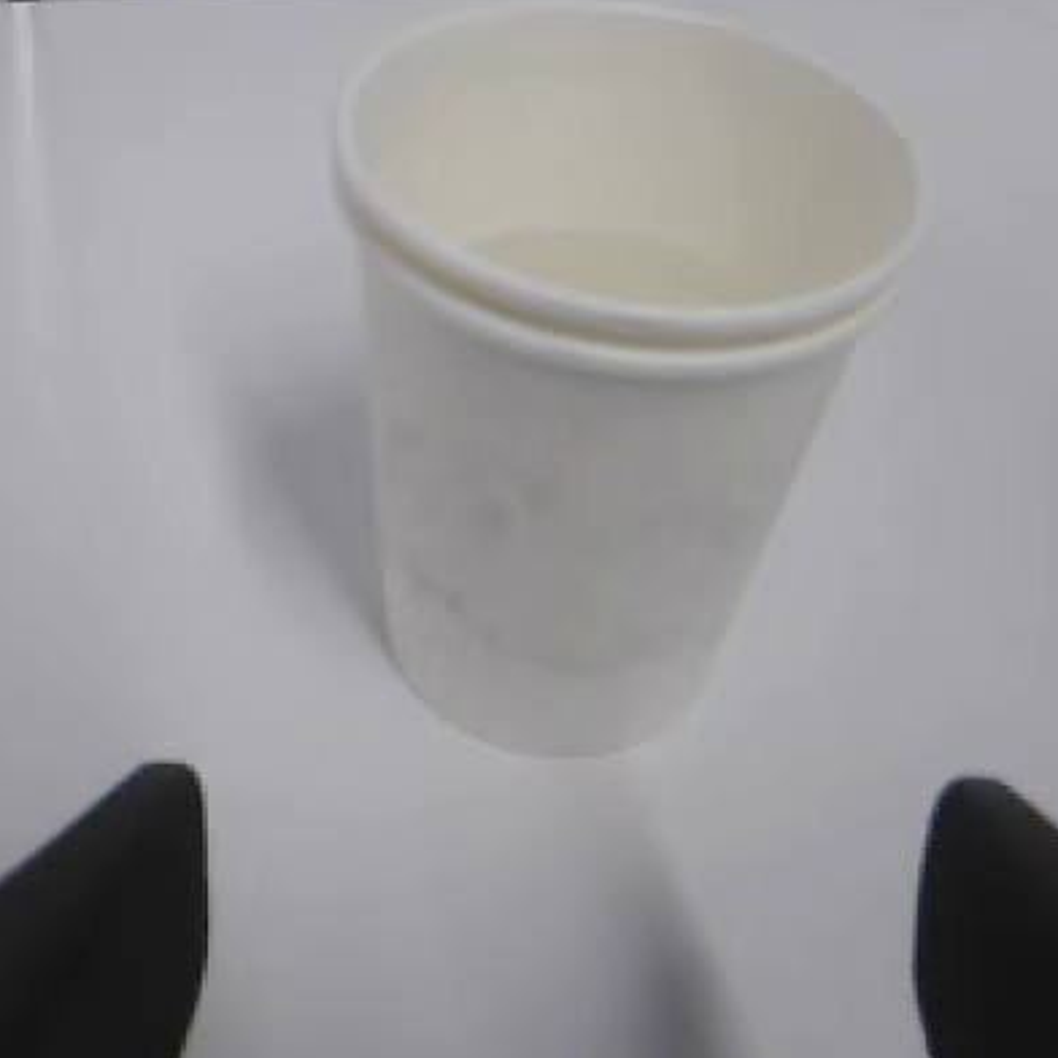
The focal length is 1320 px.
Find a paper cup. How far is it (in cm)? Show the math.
Location: (635, 222)
Endpoints: (607, 6), (686, 712)
Apparent size = sqrt((686 - 607)^2 + (712 - 6)^2) = 710 px
Real size ≈ 9.8 cm
Distance from the camera = focal length * real size / apparent size = 1320 * 9.8 / 710 = 18.2 cm
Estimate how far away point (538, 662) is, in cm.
17.3
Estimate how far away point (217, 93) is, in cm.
32.6
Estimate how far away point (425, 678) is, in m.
0.191
